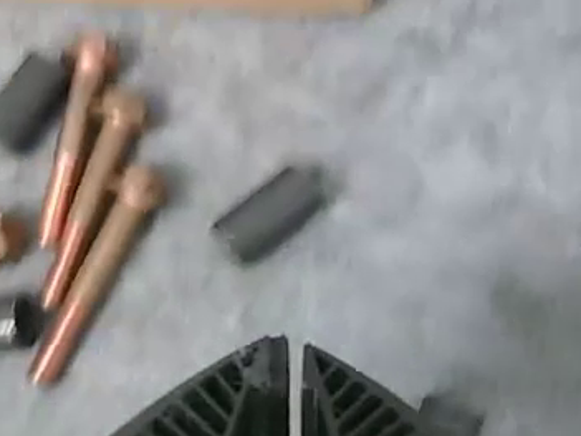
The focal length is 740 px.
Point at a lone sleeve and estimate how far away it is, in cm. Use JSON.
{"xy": [267, 208], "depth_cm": 23.0}
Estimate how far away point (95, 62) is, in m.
0.252
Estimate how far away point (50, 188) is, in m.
0.243
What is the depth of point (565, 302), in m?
0.227
